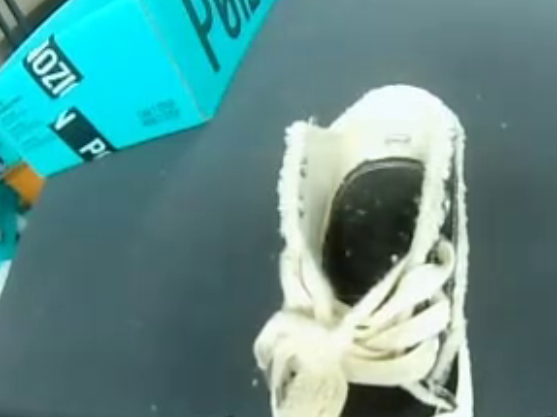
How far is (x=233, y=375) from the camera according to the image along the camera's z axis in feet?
0.761

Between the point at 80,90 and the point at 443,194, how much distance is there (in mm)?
374

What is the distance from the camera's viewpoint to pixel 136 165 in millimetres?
408

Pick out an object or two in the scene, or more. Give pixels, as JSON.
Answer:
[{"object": "shoe", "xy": [367, 293]}]

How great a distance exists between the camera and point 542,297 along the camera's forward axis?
19.1cm

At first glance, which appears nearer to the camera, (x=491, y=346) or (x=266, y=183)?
(x=491, y=346)

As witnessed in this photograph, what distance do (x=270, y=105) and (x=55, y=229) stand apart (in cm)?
26.5

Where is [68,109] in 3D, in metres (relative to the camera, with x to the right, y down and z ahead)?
(-0.232, -0.114, 0.397)

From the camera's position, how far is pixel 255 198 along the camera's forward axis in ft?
1.031

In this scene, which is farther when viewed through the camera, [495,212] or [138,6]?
[138,6]

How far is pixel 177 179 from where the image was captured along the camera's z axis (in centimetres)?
36.6

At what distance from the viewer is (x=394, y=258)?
16.0 cm

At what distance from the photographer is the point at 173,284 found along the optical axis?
29.3cm

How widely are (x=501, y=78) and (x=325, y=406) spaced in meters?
0.315

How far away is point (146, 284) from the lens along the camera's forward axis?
0.997 feet

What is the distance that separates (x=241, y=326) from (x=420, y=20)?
37.6cm

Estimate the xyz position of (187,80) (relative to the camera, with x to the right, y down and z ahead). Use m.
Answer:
(-0.089, -0.119, 0.364)
